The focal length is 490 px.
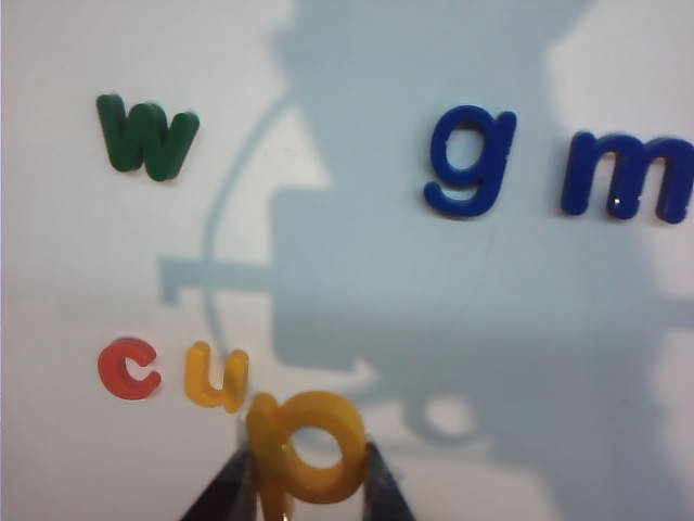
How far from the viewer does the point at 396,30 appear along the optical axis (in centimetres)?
14.3

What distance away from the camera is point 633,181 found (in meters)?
0.140

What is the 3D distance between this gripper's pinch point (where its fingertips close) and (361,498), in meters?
0.107

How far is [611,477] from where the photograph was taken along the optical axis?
0.170m

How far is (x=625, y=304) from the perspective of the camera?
0.154 m

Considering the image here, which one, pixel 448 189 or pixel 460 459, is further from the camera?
pixel 460 459

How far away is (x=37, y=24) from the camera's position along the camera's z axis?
160mm

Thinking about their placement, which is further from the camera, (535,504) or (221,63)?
(535,504)

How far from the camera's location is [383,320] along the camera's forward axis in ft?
0.553

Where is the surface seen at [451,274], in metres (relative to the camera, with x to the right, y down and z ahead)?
(0.032, 0.005, 0.160)

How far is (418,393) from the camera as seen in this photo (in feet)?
0.570

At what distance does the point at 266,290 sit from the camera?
0.567ft

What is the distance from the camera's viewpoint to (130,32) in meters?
0.156

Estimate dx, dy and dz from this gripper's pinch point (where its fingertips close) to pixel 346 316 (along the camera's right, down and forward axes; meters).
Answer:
(0.007, -0.017, 0.075)

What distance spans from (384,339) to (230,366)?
57 mm

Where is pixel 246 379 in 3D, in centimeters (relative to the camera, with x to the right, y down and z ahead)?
(-4.0, 4.5, 18.4)

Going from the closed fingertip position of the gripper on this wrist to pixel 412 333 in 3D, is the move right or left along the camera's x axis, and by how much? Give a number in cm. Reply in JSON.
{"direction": "right", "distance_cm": 2.9}

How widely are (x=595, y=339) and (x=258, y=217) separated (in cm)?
11.6

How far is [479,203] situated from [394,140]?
1.27 inches

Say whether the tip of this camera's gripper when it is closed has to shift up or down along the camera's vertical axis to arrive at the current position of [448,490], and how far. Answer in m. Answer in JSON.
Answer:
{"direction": "down", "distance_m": 0.048}

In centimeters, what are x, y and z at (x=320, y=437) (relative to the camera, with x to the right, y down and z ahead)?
(-1.2, 6.7, 18.5)

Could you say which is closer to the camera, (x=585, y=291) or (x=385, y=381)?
(x=585, y=291)

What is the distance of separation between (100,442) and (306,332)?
4.14 inches

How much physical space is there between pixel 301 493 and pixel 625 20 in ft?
0.471

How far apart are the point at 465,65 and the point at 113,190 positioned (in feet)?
0.405
